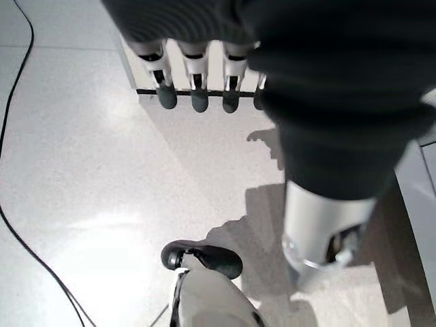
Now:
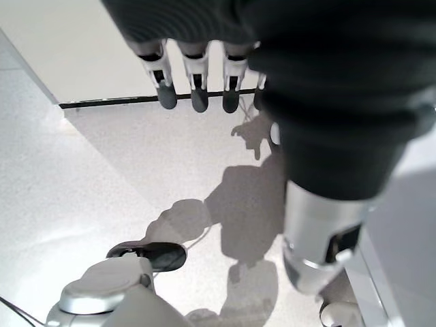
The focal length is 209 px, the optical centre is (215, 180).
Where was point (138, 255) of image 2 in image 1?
[197, 258]
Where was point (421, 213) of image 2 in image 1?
out of view
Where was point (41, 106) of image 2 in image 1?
[120, 89]
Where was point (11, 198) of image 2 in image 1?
[80, 175]
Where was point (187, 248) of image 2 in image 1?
[243, 260]
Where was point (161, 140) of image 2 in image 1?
[228, 138]
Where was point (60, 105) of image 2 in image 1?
[138, 90]
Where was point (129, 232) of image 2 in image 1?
[185, 230]
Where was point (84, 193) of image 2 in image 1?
[147, 182]
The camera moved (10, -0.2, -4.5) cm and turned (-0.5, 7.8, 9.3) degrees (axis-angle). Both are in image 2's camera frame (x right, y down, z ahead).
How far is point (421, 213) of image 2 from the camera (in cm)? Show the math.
Same point in image 1: out of view, so can't triangulate
Estimated depth ≈ 33.8 cm
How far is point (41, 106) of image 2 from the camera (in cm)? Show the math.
Same point in image 1: (120, 89)
Lens distortion: too large to triangulate
Estimated depth ≈ 58.7 cm
